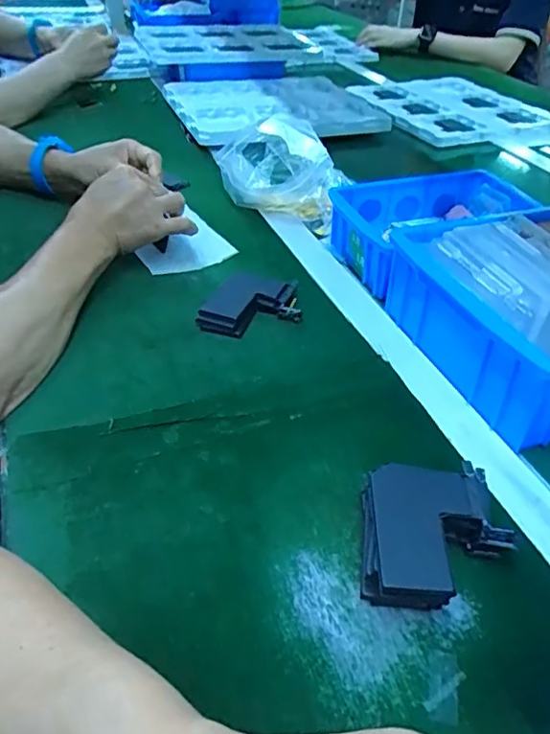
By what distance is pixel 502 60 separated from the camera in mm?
1487

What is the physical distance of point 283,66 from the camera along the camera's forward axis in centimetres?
126.9

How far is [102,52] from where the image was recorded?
986 millimetres

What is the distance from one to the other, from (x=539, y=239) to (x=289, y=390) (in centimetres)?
24.9

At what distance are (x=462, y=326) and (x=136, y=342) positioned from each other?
26.4 cm

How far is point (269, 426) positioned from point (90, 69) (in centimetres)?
89.9

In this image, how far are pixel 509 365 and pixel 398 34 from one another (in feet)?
4.611

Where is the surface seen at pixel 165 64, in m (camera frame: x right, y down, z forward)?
(-0.223, -0.615, 1.157)

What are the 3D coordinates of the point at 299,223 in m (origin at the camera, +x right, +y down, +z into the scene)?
(0.029, -0.167, 0.663)

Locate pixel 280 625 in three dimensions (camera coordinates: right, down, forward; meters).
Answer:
(0.003, 0.137, 0.301)

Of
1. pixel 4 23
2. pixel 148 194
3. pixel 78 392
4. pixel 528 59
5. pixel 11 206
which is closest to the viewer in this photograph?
pixel 78 392

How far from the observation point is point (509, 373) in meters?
0.390

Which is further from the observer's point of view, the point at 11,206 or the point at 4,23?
the point at 4,23

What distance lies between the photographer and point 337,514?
35.8 centimetres

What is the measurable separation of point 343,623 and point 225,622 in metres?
0.063

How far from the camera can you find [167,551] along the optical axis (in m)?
0.330

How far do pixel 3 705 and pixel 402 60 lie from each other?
1692 millimetres

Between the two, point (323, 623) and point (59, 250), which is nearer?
point (323, 623)

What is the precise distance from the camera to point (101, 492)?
36.2 cm

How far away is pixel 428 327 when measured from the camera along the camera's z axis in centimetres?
48.0

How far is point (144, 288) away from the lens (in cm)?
55.7

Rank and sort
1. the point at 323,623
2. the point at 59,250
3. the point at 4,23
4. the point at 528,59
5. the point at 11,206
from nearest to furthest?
1. the point at 323,623
2. the point at 59,250
3. the point at 11,206
4. the point at 4,23
5. the point at 528,59
